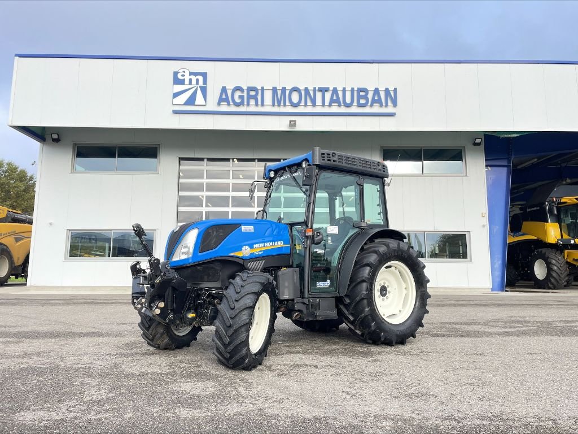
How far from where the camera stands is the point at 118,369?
12.6 ft

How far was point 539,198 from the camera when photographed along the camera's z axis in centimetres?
1574

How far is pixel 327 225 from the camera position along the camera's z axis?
16.0 feet

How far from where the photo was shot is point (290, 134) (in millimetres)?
14961

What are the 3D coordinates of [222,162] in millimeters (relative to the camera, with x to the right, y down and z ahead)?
(-2514, -2064, 14859)

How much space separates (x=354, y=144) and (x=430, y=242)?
4684 mm

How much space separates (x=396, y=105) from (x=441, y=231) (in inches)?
194

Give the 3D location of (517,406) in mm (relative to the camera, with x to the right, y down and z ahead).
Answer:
(1706, 1411, 2930)

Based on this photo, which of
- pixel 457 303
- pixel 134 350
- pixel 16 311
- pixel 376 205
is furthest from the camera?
pixel 457 303

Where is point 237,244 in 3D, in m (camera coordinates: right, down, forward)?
(-0.55, 0.30, 4.17)

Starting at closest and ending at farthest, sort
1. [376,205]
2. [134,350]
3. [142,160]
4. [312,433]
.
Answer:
[312,433] → [134,350] → [376,205] → [142,160]

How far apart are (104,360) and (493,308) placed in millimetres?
8075

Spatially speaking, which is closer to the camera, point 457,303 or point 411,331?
point 411,331

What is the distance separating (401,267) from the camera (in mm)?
5324

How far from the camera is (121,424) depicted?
2564 mm

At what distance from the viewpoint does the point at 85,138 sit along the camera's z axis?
14.6 meters

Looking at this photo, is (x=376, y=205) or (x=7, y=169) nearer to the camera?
(x=376, y=205)

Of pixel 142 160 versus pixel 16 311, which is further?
pixel 142 160

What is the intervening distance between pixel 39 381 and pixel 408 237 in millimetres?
13208

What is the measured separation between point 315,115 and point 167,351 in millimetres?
10922

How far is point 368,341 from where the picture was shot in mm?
4871

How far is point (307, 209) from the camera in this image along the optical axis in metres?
4.69

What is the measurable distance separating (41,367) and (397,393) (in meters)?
3.43
